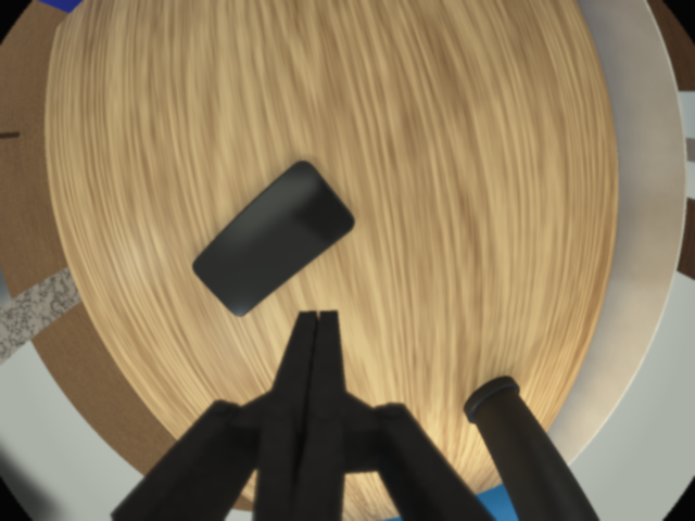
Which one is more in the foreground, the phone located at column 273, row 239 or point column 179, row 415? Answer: phone located at column 273, row 239
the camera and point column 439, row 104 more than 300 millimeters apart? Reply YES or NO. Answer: NO
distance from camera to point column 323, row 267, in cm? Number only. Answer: 21.6
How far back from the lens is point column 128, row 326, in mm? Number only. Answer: 227
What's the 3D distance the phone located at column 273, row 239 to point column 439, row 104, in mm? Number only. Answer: 179
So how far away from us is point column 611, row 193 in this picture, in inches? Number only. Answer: 8.1
